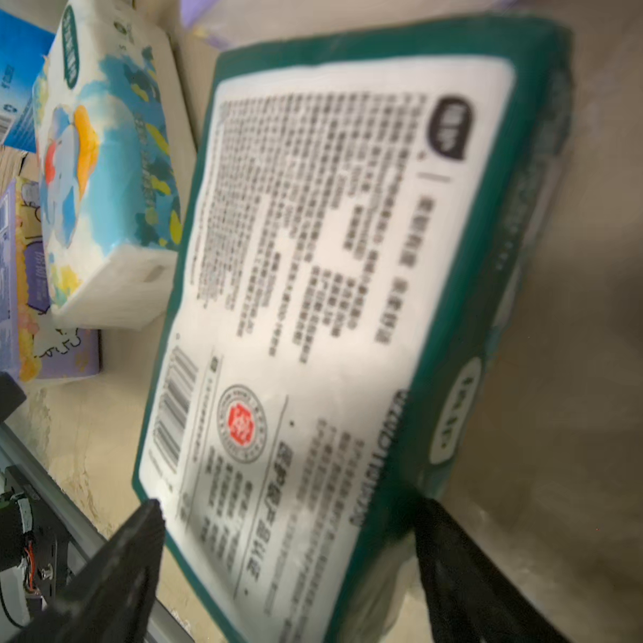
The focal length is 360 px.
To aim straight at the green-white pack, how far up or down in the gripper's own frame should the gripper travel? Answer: Around 78 mm up, I think.
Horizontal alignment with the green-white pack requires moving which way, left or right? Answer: For the green-white pack, it's right.
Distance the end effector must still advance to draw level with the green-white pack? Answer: Around 11 mm forward.
